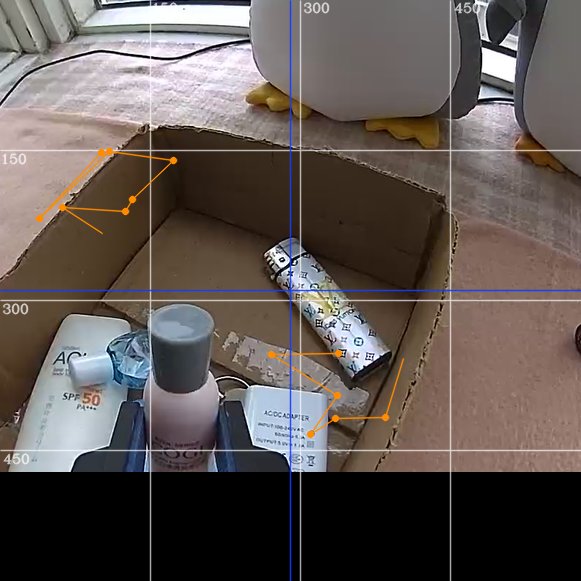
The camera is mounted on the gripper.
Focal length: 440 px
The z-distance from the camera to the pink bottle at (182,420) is 0.098 m.
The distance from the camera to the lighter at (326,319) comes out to 0.200 m.
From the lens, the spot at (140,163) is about 0.228 m away.
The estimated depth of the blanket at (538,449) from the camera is 0.173 m.
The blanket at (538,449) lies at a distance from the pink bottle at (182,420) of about 0.177 m.
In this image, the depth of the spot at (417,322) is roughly 0.182 m.
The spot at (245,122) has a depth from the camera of 0.335 m.
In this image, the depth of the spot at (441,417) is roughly 0.187 m.
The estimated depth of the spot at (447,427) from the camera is 0.184 m.
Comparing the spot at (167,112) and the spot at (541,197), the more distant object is the spot at (167,112).
